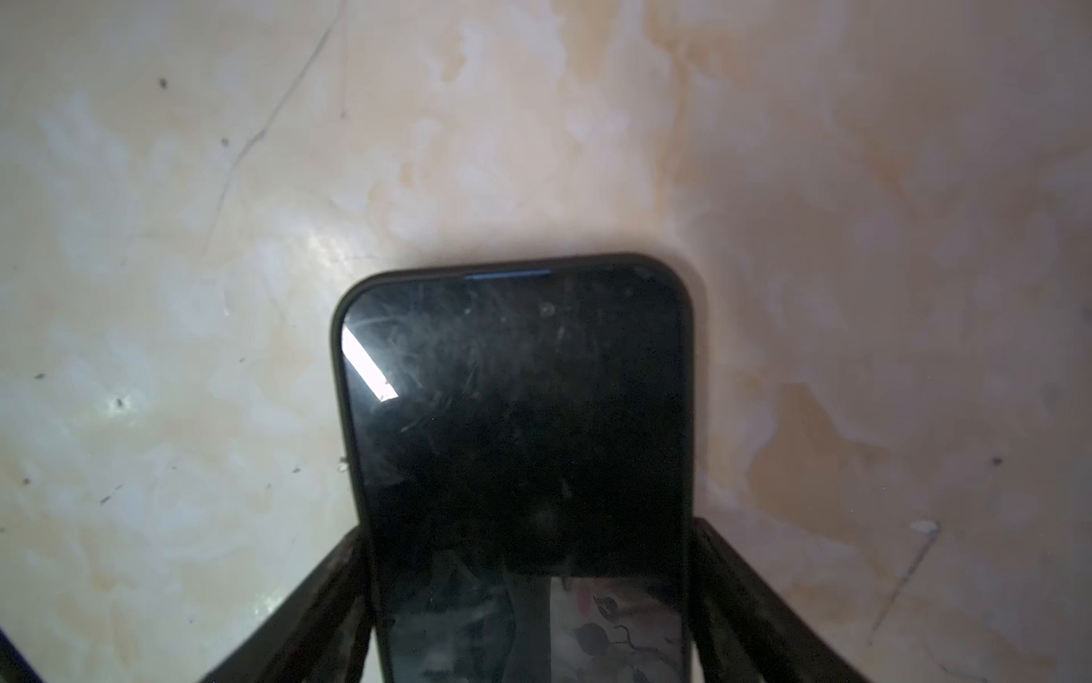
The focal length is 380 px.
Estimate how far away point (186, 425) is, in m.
0.098
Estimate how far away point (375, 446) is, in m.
0.082
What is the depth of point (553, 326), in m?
0.079
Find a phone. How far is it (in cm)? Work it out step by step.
Pixel: (513, 375)
Edge pixels: (350, 468), (692, 468)
Size in pixels = 692 - 350 = 342 px
Physical size: about 7.4 cm
Depth = focal length * physical size / size in pixels = 380 * 7.4 / 342 = 8.2 cm
